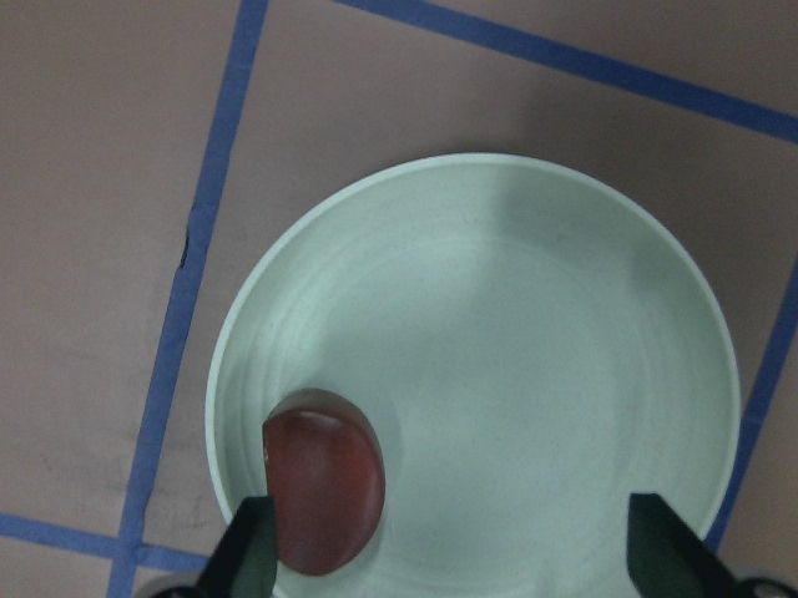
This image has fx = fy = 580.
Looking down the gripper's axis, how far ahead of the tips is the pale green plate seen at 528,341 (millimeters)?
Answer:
78 millimeters in the pointing direction.
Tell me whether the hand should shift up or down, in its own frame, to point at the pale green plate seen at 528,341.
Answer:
In the end effector's frame, the vertical direction toward the pale green plate seen at 528,341 is up.
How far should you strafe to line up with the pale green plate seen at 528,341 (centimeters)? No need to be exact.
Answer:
Roughly 4 centimeters to the right for the pale green plate seen at 528,341.
